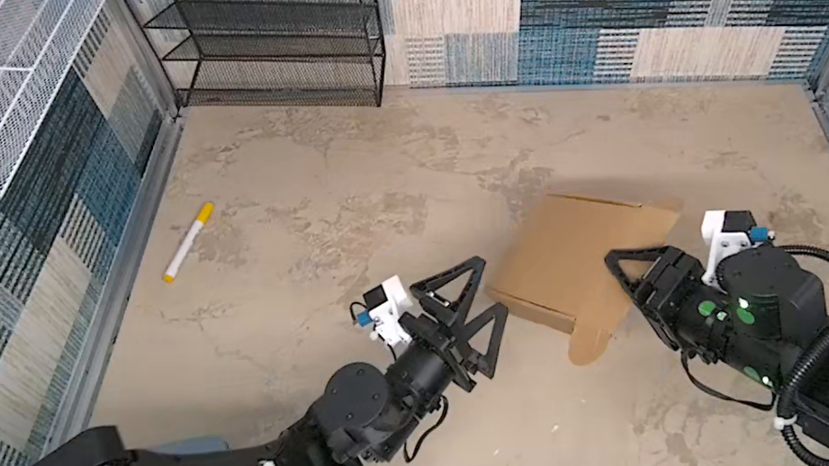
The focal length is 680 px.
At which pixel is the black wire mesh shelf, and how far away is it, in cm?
(247, 3), 112.6 cm
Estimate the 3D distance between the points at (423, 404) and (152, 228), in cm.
61.0
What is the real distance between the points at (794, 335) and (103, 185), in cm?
97.0
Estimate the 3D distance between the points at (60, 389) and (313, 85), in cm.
61.7
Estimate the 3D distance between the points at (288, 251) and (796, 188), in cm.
81.3
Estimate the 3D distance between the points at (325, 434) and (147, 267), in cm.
55.8
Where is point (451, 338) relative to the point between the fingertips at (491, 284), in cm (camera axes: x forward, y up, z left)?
-8.6, -3.6, 4.1
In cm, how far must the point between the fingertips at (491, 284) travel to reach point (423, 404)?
14.6
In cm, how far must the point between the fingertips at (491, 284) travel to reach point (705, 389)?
23.8
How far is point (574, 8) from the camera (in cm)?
116.3
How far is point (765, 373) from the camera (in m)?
0.57
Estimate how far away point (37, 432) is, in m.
0.87
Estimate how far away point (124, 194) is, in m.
1.11
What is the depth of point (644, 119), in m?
1.21
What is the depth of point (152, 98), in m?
1.22
